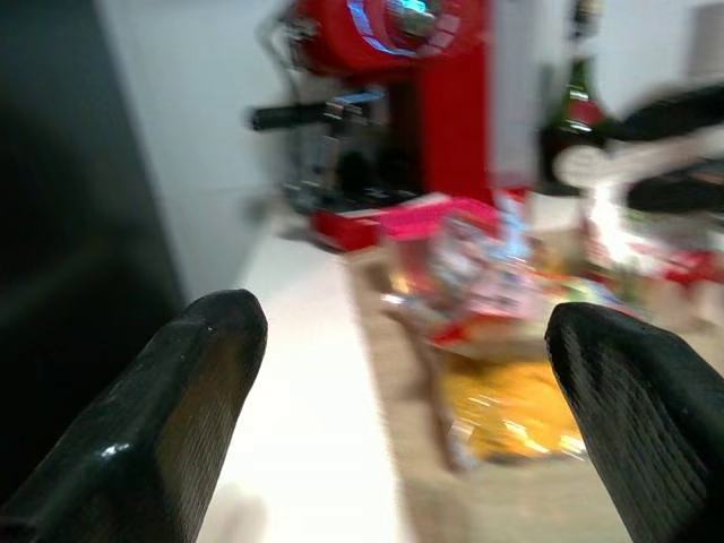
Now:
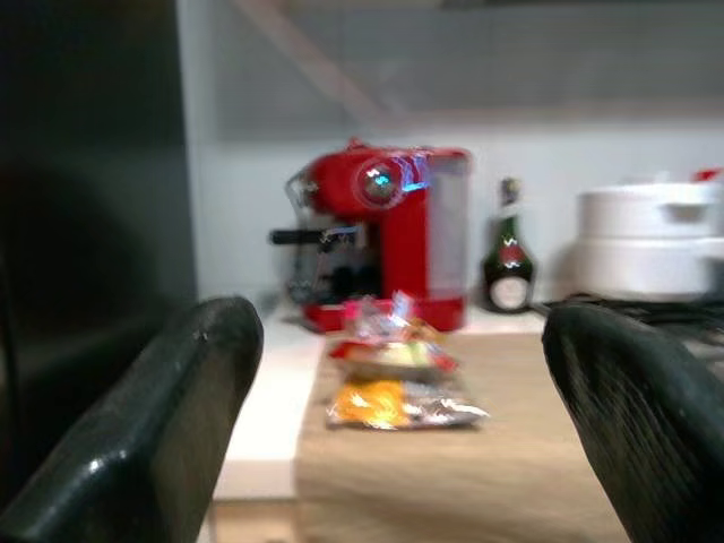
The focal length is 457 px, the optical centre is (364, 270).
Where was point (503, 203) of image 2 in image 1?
[570, 34]
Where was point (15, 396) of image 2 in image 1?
out of view
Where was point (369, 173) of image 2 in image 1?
[392, 2]
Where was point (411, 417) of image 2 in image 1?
hidden
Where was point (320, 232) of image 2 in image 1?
[321, 105]
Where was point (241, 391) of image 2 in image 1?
on the gripper
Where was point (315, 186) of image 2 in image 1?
[306, 30]
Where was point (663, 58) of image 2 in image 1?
out of view
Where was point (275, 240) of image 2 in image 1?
[256, 123]
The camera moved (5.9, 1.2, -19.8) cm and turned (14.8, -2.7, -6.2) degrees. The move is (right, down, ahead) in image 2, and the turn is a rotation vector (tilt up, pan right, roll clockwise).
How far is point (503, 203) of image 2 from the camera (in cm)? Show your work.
Match in image 1: (570, 34)
Lens distortion: small
Without the rotation = (570, 34) rotated by (-14.8, 2.7, 6.2) degrees = (594, 187)
Shift in x = 594 − 503 = 91 px
Pixels from centre = 594 − 364 = 230 px
Depth = (focal length × move right − pixels from centre × move ahead) / shift = (457 × 5.9 − 230 × (-19.8)) / 91 = (2696.3 − (-4554)) / 91 = 7250.3 / 91 = 79.7 cm
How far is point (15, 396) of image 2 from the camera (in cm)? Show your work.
Match in image 1: out of view, so can't triangulate
Depth by eye ≈ 39.1 cm
